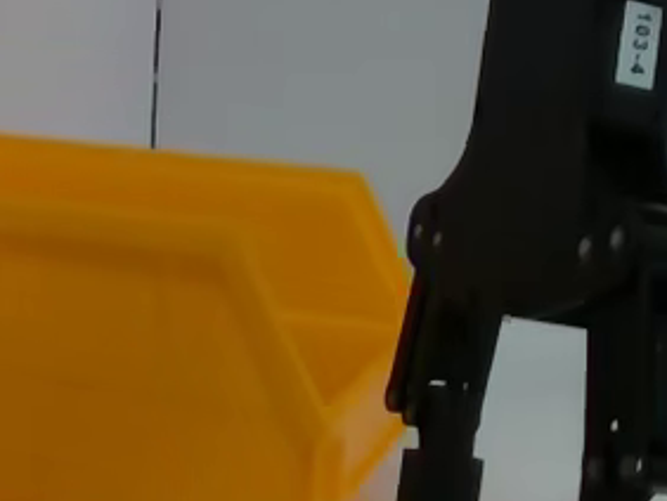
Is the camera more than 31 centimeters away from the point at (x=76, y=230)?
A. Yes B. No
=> A. Yes
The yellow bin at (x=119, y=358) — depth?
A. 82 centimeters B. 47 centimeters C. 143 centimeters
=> B. 47 centimeters
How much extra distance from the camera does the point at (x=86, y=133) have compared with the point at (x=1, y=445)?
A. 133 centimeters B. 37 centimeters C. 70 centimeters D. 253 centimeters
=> B. 37 centimeters
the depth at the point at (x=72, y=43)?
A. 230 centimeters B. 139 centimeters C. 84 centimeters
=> C. 84 centimeters
